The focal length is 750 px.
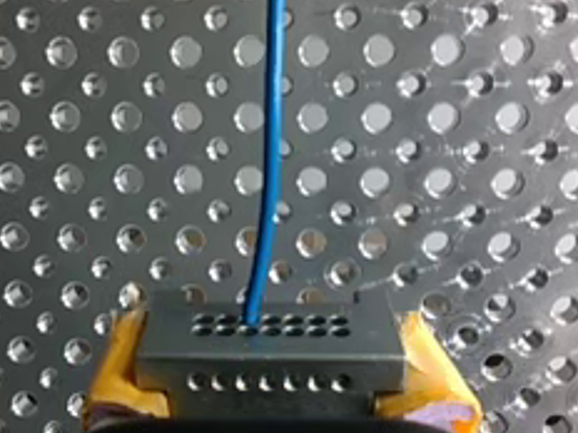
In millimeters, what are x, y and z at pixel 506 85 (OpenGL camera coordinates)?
(66, 39, -231)

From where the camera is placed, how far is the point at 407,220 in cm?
24.2

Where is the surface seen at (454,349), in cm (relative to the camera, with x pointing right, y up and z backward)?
(5.4, -4.4, -24.7)

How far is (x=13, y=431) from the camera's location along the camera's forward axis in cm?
26.3

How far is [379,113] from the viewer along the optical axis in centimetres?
23.5

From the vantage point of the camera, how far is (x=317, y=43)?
0.762 ft

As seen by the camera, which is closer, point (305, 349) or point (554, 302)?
point (305, 349)

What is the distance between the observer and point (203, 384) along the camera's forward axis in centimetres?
11.7

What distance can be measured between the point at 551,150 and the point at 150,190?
127 millimetres

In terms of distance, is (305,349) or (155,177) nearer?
(305,349)

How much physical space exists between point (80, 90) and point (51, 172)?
0.095 ft

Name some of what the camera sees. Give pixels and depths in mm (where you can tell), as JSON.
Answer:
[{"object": "blue cable", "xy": [270, 125]}, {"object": "dark grey connector", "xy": [272, 347], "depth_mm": 118}]

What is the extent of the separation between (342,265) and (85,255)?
0.281ft

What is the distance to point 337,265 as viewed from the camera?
24.5 cm

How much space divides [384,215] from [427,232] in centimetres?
1.5

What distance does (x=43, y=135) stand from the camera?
0.243 m

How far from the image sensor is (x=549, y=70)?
0.229 metres
